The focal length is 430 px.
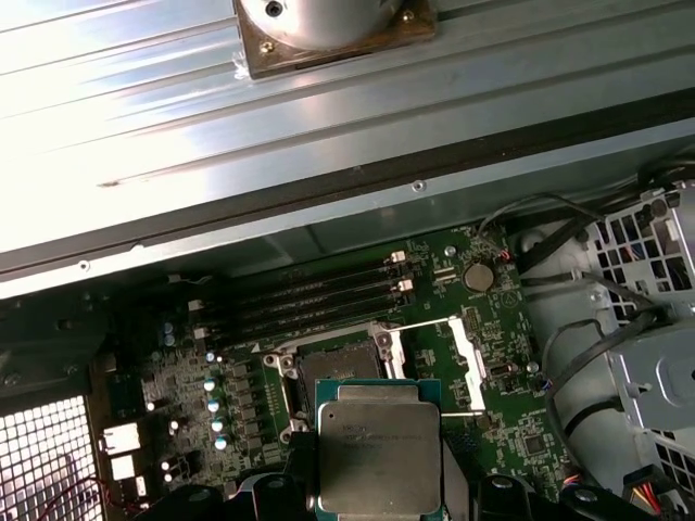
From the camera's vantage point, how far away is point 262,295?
316 mm

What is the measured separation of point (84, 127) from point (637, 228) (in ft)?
1.360

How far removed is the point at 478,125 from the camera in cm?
33.0

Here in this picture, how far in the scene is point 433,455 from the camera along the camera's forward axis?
14.7cm

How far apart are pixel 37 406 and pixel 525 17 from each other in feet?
1.414

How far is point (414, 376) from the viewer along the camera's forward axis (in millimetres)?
303

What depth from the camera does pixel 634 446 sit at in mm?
305

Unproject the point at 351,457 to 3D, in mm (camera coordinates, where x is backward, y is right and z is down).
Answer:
(-149, 1, 67)

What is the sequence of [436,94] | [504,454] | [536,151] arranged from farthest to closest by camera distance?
1. [436,94]
2. [504,454]
3. [536,151]

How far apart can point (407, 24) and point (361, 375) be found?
27.2 cm

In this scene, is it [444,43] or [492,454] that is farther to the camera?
[444,43]

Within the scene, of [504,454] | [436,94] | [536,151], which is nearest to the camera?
[536,151]

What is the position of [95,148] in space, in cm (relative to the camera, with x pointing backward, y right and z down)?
(-34.3, -20.4, -9.6)

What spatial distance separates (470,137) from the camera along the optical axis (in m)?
0.329

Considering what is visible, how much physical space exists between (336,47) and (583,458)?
35.9 cm

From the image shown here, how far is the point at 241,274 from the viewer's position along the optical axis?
1.041 ft

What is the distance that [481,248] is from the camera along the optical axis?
1.038ft

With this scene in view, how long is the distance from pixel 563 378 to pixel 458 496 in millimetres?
174

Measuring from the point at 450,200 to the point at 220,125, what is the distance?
0.668 feet

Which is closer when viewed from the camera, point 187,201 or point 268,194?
point 268,194

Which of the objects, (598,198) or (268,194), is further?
(598,198)

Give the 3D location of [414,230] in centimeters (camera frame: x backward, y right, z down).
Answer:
(-30.4, 4.7, -2.5)

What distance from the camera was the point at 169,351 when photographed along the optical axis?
31.5 cm
